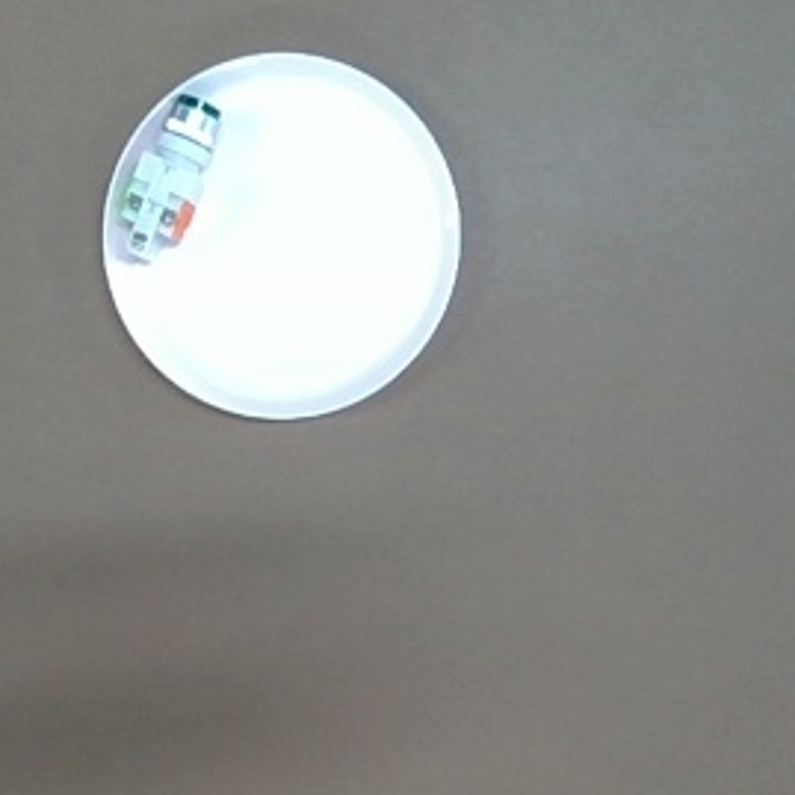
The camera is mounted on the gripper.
As far as I can tell, the plate located at (x=302, y=288) is 60.5 cm from the camera.
The real-world width of the plate located at (x=302, y=288) is close to 18.3 cm.
